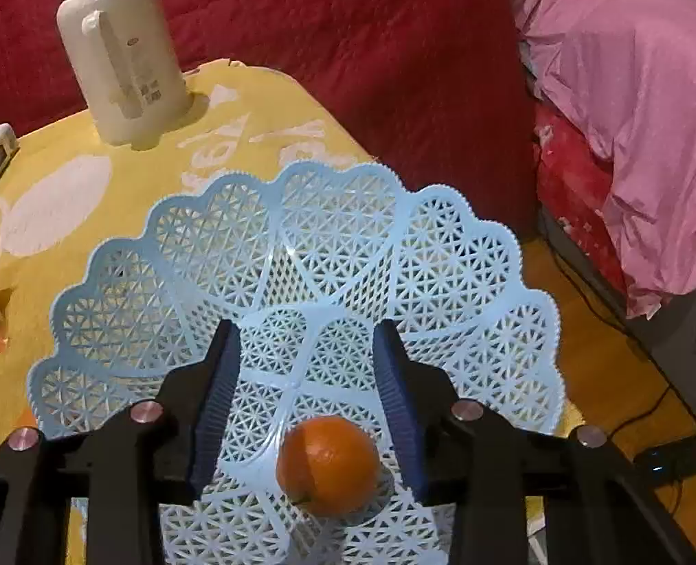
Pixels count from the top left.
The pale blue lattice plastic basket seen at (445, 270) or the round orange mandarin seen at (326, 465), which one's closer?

The round orange mandarin is closer to the camera.

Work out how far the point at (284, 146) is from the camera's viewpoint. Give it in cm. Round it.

It's 35 centimeters away.

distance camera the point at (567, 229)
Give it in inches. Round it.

It's 42 inches away.

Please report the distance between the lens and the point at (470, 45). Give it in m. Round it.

The depth is 0.93 meters.

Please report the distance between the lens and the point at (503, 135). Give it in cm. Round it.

Estimated at 107 centimeters.

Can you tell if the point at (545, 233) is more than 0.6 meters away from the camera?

Yes

